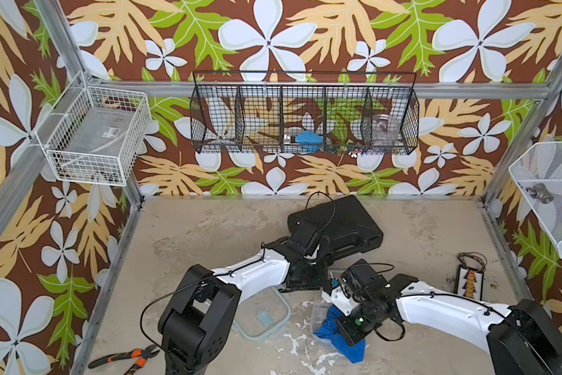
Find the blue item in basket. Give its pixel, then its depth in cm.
(309, 141), 95.6 cm
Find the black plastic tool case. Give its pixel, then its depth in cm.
(333, 229), 106.1 cm
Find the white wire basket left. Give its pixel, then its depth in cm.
(99, 134), 87.0 cm
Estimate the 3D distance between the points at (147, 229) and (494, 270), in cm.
104.8
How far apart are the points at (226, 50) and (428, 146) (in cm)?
63.7
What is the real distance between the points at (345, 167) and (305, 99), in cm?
30.1
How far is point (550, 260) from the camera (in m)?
0.969
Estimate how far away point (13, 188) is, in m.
0.675
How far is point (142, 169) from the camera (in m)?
1.181
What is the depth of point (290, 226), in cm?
111.8
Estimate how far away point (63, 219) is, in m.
0.884
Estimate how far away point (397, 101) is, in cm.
95.6
